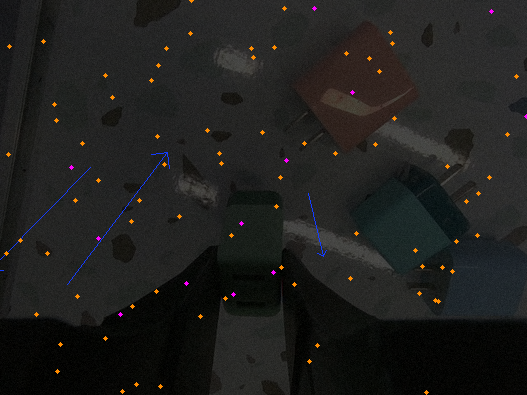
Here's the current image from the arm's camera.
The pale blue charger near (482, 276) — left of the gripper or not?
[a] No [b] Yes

a

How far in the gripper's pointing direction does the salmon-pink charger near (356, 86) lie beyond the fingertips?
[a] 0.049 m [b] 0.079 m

a

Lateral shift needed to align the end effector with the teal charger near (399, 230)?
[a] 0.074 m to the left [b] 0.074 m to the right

b

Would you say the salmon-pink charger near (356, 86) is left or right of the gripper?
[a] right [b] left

a

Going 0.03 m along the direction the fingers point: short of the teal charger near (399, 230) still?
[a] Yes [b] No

b

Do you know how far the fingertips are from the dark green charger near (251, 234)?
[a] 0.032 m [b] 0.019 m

b

